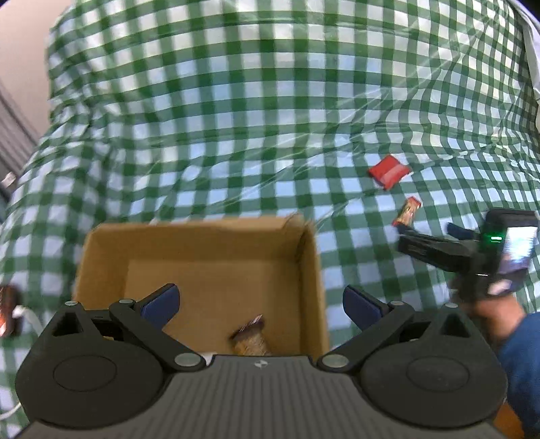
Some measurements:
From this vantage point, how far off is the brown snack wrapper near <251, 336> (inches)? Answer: It's about 10.9 inches away.
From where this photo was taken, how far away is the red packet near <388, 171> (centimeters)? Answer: That's 41.7 centimeters.
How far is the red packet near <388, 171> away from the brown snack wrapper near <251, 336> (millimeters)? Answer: 366 millimeters
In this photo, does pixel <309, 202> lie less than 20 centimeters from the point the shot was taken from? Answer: no
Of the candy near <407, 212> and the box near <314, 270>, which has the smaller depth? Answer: The box is closer.
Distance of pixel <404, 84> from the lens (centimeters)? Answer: Close to 39.9 centimeters.
